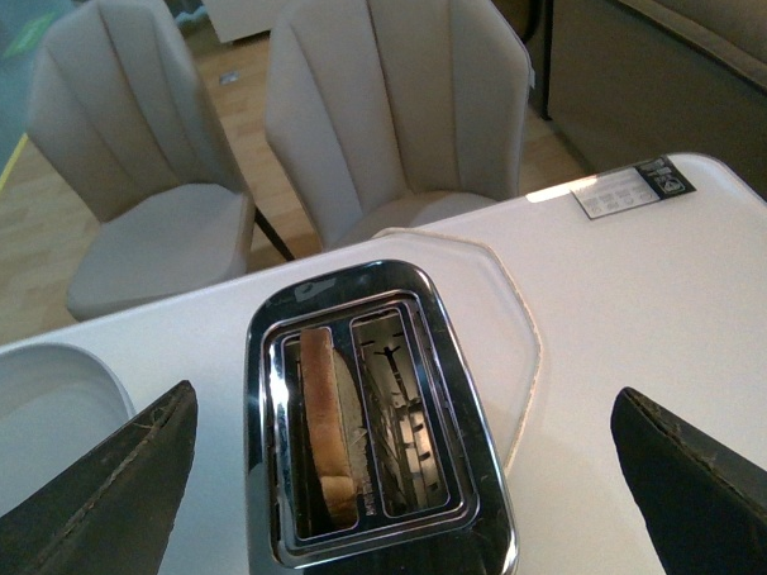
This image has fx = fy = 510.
Camera frame vertical offset sign from the gripper's centerline for the toaster at pixel column 381, row 537: down
Camera frame vertical offset sign from the gripper's centerline for the bread at pixel column 325, row 423: down
Camera frame vertical offset sign from the gripper's centerline for the plate at pixel column 20, row 423: down
approach-axis distance from the fingertips to the bread at pixel column 325, row 423 (centimetres): 14.3
